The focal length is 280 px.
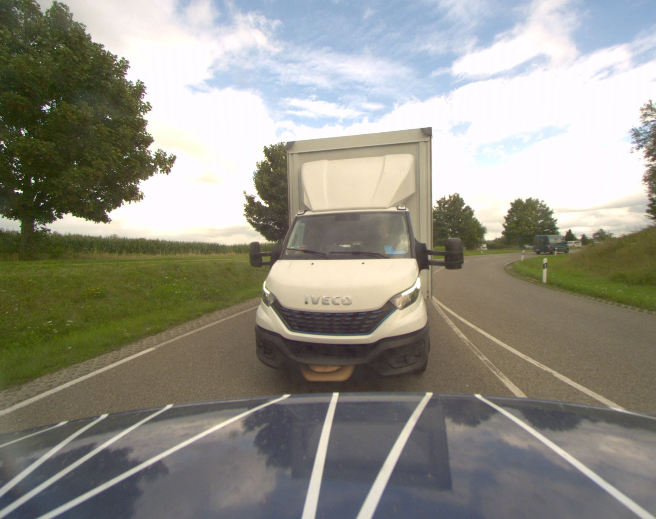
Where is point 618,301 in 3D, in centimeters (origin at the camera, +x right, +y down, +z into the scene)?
(890, 128, 817)

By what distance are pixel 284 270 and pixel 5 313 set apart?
6319mm

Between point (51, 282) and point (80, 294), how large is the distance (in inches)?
26.6

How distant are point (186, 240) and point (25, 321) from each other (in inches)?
1115

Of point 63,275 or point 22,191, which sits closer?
point 63,275

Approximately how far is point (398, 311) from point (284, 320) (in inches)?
44.8

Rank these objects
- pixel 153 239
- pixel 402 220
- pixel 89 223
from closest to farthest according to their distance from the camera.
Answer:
1. pixel 402 220
2. pixel 89 223
3. pixel 153 239

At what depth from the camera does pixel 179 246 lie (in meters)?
30.3

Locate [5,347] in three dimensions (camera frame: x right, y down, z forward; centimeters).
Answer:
(-557, 152, 502)

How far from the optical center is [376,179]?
429 centimetres

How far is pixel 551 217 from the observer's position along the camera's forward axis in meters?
54.5

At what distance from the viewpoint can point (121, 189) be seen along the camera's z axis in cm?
1341

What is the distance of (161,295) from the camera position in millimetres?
8382

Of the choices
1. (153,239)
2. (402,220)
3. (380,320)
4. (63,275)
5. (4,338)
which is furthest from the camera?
(153,239)

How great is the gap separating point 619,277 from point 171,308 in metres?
17.8

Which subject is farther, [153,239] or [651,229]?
[153,239]

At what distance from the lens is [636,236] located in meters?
16.5

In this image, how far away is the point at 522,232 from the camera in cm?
5695

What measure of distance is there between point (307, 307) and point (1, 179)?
12.9 m

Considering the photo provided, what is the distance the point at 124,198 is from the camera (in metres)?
13.1

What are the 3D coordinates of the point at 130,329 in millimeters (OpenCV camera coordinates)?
(-4264, 1518, 6198)

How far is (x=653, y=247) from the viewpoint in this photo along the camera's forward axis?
12.8 m

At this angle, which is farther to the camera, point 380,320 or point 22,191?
point 22,191
